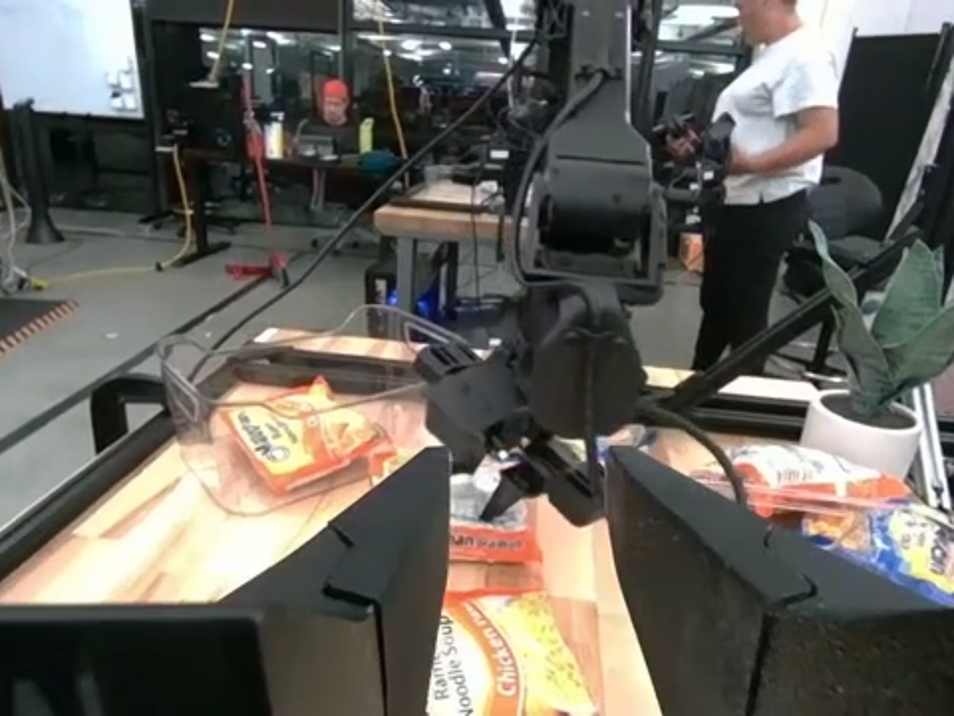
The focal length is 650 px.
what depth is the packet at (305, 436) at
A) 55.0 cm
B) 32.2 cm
A
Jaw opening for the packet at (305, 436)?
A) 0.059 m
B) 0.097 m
B
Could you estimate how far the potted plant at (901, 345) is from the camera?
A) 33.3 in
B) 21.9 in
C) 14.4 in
B
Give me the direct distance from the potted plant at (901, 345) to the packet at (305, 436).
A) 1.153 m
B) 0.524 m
B
